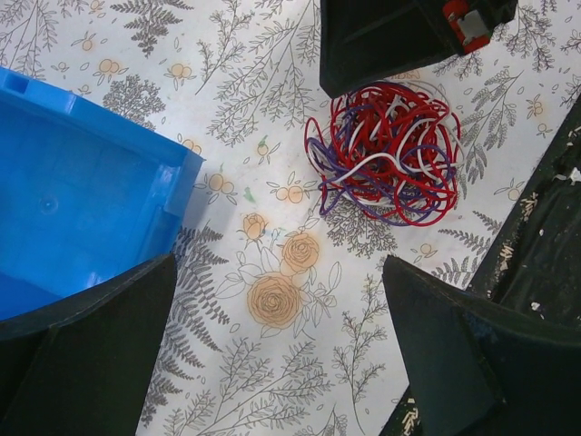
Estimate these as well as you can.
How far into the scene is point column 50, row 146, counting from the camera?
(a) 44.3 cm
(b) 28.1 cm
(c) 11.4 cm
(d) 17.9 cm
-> b
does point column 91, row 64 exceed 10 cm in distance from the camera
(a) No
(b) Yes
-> b
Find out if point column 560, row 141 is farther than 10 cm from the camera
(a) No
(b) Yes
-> b
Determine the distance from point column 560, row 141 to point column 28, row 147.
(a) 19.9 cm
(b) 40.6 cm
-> b
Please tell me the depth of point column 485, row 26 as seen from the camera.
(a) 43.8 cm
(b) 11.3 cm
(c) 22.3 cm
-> b
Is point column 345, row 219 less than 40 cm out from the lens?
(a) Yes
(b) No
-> a
